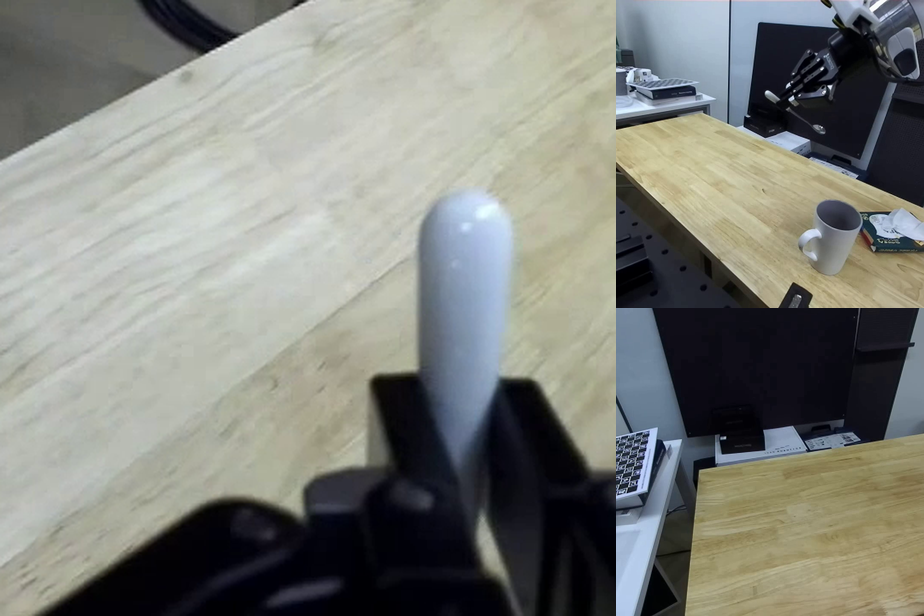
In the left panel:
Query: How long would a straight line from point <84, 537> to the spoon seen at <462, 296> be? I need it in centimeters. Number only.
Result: 31.5
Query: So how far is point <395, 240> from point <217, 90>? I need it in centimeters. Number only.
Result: 11.6
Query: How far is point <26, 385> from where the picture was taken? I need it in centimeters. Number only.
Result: 44.8
